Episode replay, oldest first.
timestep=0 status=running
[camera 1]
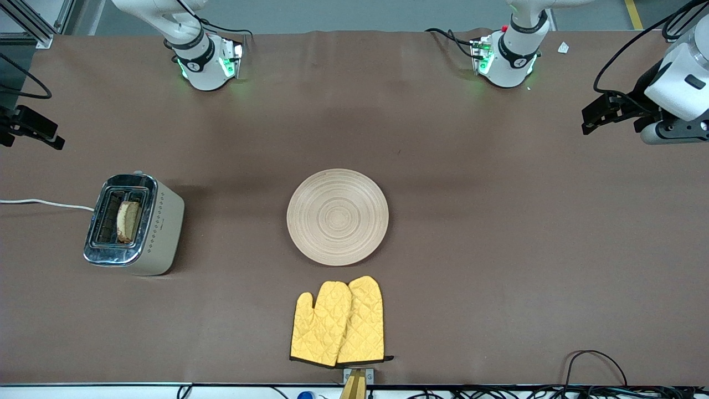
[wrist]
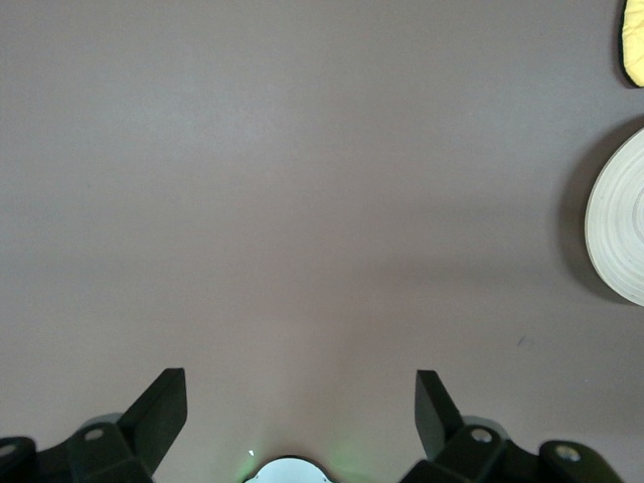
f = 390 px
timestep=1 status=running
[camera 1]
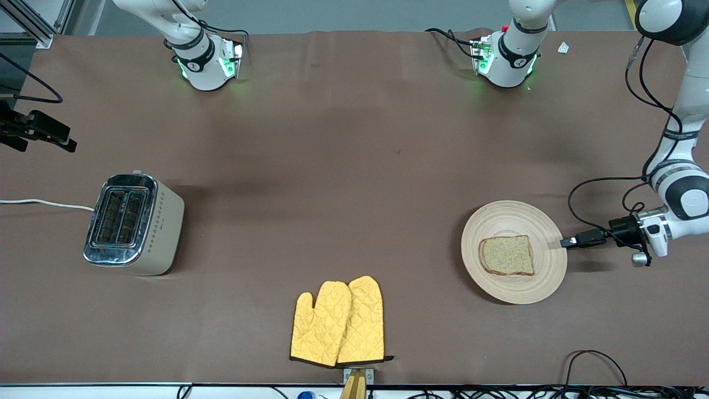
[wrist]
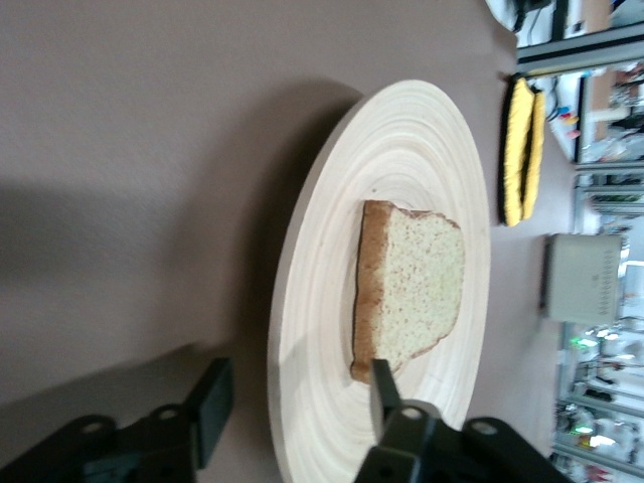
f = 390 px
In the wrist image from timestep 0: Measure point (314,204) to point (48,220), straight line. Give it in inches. That's roughly 17.1 in.
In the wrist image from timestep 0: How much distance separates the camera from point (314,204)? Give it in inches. Roughly 23.9 in.
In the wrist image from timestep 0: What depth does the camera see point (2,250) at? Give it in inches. That's 25.3 in.
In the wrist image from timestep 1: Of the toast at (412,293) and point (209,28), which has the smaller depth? I'd say point (209,28).
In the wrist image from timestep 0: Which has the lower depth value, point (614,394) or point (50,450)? Point (50,450) is in front.
